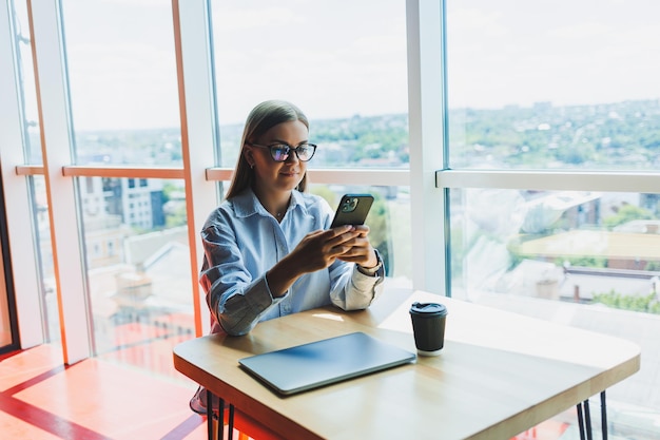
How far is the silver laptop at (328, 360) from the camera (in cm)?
133.1
